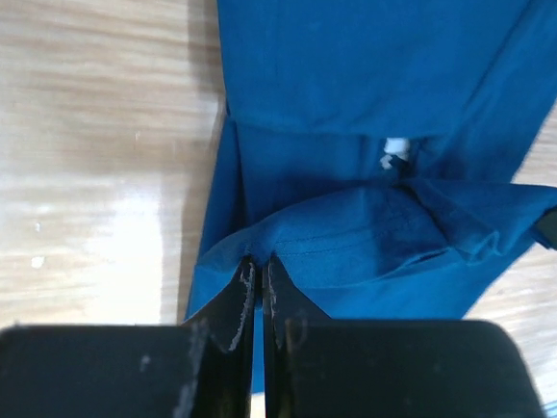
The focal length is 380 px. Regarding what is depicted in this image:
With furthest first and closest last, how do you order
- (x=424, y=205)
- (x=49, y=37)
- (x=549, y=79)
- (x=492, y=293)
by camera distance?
(x=492, y=293) > (x=549, y=79) > (x=424, y=205) > (x=49, y=37)

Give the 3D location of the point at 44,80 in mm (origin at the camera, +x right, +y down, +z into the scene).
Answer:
(-85, -47, 135)

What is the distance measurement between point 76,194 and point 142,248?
0.041 meters

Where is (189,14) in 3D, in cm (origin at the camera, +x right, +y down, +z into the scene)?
(-3.4, -7.4, 14.3)

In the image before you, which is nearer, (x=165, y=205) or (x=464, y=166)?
(x=165, y=205)

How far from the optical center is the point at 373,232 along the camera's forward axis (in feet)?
0.595

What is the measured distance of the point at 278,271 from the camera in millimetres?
120

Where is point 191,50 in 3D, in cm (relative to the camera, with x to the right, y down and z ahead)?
(-3.4, -6.3, 15.0)

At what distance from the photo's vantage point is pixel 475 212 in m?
0.194

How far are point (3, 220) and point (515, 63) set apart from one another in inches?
10.45

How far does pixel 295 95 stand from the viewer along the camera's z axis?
16.7 cm

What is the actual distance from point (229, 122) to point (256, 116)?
0.041ft

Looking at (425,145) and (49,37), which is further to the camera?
(425,145)

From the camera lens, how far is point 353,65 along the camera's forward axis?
0.573 ft

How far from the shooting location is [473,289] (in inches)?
10.24

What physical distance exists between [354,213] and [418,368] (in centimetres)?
14.9

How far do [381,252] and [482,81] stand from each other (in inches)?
4.49

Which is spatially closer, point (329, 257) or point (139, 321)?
point (329, 257)

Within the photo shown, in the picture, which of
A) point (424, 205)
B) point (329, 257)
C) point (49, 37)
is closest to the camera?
point (49, 37)

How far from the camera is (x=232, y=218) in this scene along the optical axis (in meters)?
0.185

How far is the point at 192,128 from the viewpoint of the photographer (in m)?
0.164

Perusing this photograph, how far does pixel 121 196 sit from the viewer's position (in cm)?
16.6
